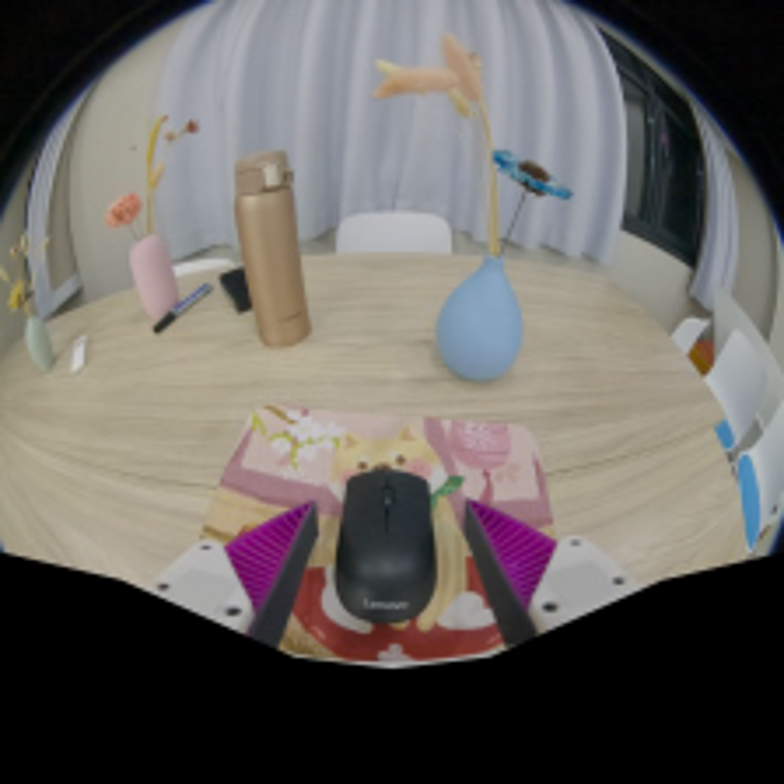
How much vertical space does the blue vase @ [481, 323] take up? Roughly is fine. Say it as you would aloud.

One hundred seventeen millimetres

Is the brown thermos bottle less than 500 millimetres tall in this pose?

Yes

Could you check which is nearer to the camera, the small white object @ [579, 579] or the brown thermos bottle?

The small white object

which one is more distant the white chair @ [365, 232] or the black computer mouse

The white chair

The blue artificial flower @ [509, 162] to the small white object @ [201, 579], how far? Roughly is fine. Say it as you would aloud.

Two hundred eighty millimetres

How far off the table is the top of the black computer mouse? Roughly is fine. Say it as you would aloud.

Thirty-eight millimetres

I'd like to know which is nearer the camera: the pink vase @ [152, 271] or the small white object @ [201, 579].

The small white object

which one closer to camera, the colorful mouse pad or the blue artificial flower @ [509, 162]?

The blue artificial flower

